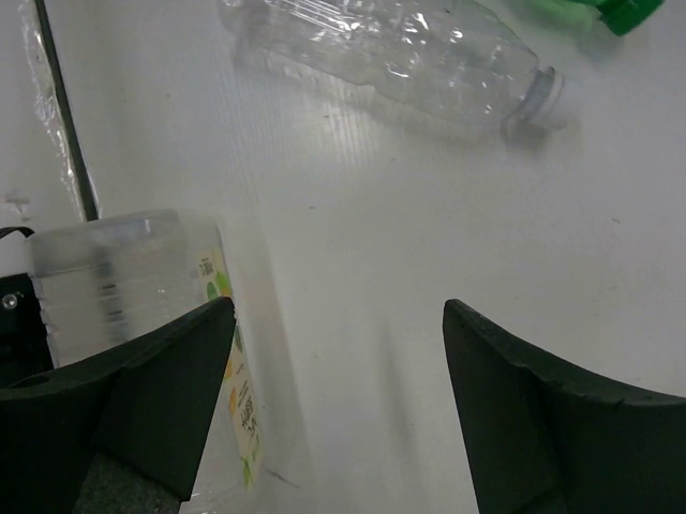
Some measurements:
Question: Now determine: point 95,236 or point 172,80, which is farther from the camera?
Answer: Point 172,80, I'd say.

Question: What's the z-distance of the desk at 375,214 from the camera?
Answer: Roughly 27.9 cm from the viewpoint.

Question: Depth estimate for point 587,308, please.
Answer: Estimated at 29.2 cm.

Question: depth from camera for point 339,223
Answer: Its depth is about 27.8 cm.

